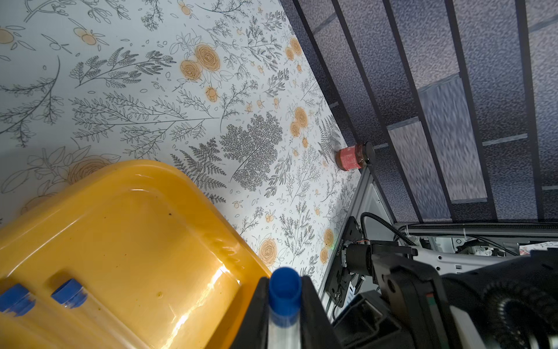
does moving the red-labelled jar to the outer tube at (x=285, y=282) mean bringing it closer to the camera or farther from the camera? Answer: Closer.
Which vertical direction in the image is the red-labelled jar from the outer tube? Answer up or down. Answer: Up.
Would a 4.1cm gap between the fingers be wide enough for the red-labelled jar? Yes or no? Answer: No.
